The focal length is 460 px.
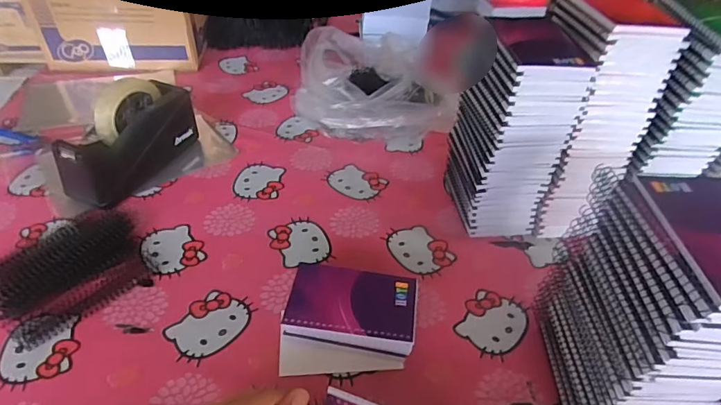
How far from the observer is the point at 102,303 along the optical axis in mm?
525

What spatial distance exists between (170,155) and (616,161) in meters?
0.634

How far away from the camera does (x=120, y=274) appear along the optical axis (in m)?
0.555

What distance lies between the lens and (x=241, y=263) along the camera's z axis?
0.579 metres

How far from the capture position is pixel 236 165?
2.395 ft

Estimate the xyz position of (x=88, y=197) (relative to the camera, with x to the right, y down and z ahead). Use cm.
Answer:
(-36.9, -0.7, 62.5)

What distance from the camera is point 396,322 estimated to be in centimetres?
45.6

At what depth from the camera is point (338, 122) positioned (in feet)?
2.481

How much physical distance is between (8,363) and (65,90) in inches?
27.18

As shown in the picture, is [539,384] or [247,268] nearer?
[539,384]

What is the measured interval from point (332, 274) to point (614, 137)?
1.217 ft

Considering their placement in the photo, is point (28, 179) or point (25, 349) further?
point (28, 179)

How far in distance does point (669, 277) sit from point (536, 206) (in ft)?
0.953

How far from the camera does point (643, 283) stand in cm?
34.8

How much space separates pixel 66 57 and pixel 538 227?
940mm

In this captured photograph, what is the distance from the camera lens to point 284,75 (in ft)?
3.163

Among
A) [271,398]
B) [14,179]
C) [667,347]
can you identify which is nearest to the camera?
[667,347]

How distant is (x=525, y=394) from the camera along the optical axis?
46.9cm

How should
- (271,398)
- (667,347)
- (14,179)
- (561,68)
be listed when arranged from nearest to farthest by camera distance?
(667,347) < (271,398) < (561,68) < (14,179)

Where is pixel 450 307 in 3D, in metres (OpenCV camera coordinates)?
(0.106, 0.124, 0.544)

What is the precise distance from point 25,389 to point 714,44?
758mm

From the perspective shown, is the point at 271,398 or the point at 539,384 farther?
the point at 539,384

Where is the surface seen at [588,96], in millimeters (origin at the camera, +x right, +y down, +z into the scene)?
(248, -115, 500)
